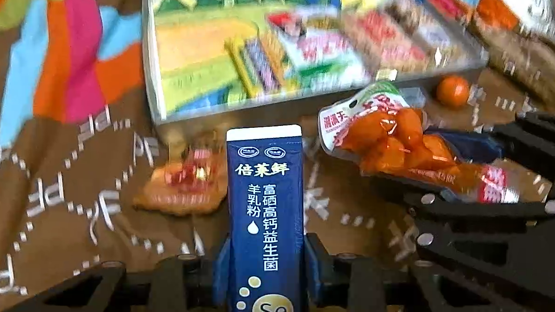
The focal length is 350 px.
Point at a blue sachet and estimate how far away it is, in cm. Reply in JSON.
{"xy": [265, 209], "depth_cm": 13.3}
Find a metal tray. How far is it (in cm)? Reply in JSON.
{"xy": [153, 96], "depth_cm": 26.9}
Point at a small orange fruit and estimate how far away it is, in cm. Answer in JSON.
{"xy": [452, 91], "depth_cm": 28.8}
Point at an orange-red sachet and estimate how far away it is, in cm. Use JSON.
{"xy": [183, 185], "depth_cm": 22.8}
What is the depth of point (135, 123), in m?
0.253
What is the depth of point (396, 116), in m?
0.183
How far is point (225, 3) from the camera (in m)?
0.392
